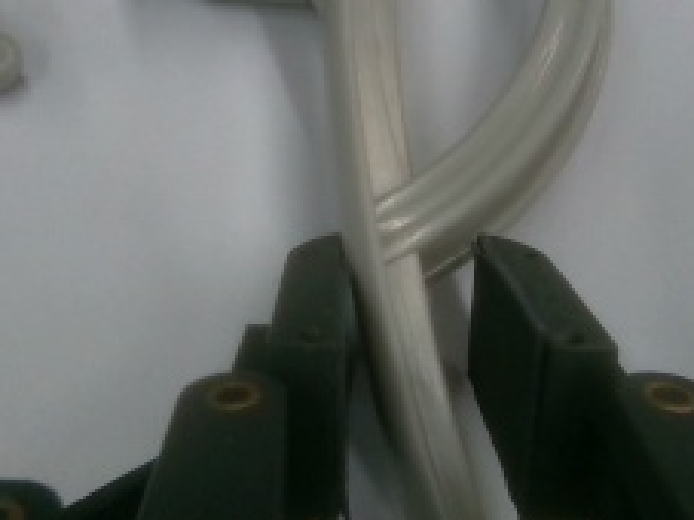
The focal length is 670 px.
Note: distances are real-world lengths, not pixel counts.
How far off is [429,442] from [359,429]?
0.019 metres

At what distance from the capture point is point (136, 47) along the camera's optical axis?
125 mm

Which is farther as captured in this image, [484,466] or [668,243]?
[668,243]

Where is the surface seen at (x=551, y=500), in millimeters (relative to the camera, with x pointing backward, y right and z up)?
(-75, 23, -27)

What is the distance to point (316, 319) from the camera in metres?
0.074

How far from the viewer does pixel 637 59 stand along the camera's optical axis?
0.133m

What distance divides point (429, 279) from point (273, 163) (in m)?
0.040

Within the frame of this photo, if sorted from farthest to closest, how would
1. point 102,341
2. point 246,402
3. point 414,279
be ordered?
1. point 102,341
2. point 414,279
3. point 246,402

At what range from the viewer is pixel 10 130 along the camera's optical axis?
11.9 cm

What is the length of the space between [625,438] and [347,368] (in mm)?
30

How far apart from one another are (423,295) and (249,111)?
0.184 ft

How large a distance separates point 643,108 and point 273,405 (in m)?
0.102

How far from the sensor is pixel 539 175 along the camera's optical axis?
0.117 meters

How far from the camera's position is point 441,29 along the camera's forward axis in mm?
131

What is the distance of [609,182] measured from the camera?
0.410ft

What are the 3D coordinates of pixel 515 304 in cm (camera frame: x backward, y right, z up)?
(-7.9, 2.0, -0.5)

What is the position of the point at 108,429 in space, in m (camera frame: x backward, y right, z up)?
(-0.106, -0.038, -0.027)

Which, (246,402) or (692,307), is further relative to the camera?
(692,307)

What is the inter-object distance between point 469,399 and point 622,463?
3.3 centimetres

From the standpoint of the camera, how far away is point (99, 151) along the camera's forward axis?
0.119 m

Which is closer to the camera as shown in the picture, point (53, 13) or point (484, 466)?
point (484, 466)

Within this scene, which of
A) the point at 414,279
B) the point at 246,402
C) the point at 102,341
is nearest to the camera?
the point at 246,402

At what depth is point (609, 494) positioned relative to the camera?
0.069m
